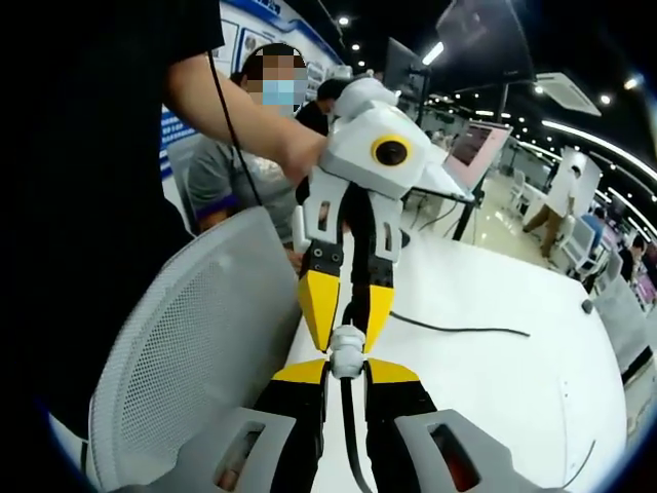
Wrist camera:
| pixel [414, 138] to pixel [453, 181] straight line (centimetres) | 58.2 |
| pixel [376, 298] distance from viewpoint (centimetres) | 14.2 |
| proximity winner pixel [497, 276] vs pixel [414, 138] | pixel [414, 138] |
